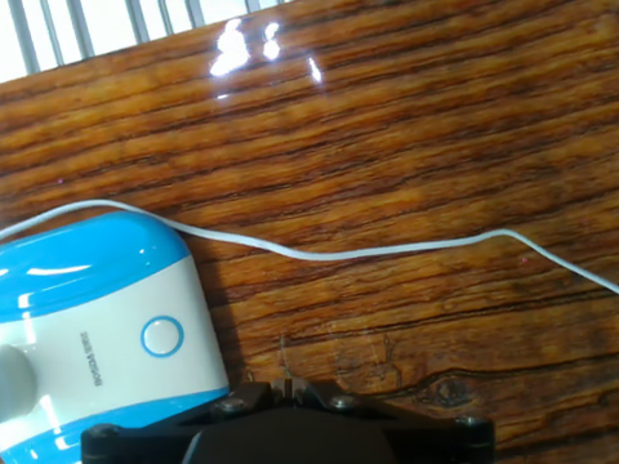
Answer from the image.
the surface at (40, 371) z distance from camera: 36.2 cm
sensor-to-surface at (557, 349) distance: 39.0 cm
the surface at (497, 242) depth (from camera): 39.0 cm
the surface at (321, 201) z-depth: 39.3 cm
